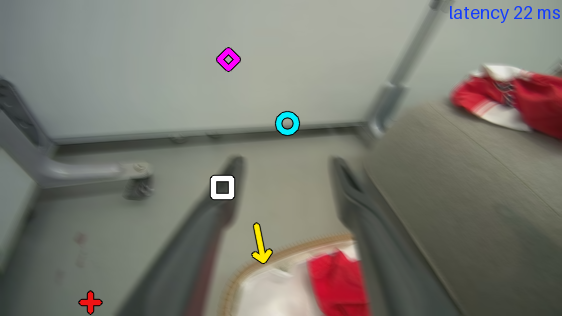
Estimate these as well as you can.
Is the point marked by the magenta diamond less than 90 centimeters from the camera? Yes
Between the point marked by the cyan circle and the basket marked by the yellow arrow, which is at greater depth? point marked by the cyan circle
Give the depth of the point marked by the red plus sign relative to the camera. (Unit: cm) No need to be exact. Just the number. 36
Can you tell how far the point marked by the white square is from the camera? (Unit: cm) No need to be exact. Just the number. 8
